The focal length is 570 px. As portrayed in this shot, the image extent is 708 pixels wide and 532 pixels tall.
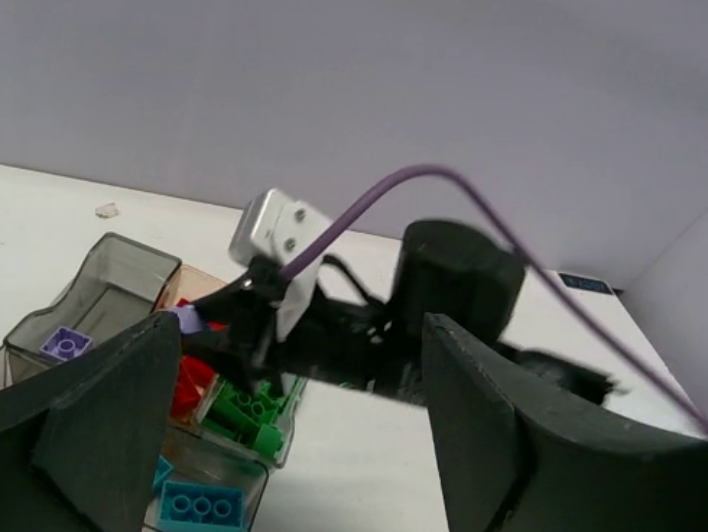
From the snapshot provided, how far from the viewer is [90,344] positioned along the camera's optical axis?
485 mm

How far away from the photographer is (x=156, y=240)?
2.124 ft

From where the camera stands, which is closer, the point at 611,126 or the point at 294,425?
the point at 294,425

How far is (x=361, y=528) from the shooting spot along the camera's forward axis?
0.498m

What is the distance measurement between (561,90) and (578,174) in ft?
0.498

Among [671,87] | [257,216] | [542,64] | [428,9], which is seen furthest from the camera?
[671,87]

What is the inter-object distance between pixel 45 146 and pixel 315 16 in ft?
1.120

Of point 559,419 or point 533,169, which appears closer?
point 559,419

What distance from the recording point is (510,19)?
64.3 centimetres

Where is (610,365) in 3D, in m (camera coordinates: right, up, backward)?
(0.369, -0.143, -0.839)

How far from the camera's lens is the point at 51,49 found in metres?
0.558

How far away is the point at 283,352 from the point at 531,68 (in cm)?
51.9

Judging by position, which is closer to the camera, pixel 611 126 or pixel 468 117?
pixel 468 117

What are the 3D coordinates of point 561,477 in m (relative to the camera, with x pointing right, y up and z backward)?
(0.023, -0.024, -0.065)

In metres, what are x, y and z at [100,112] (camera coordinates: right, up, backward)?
(-0.284, 0.172, -0.615)

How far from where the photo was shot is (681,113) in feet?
2.595

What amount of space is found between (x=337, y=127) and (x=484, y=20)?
0.670 ft

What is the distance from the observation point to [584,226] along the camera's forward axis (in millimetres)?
913

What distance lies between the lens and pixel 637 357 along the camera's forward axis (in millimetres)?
886

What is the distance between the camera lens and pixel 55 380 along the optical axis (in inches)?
3.63

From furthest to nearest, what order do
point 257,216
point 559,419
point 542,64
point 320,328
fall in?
point 542,64
point 320,328
point 257,216
point 559,419

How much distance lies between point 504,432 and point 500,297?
229 mm

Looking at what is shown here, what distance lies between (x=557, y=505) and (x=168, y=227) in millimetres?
655
